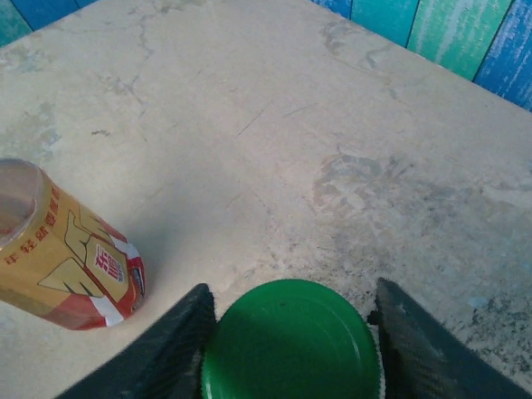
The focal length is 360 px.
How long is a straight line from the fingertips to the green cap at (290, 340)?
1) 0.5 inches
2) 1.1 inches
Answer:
1) 0.5 inches
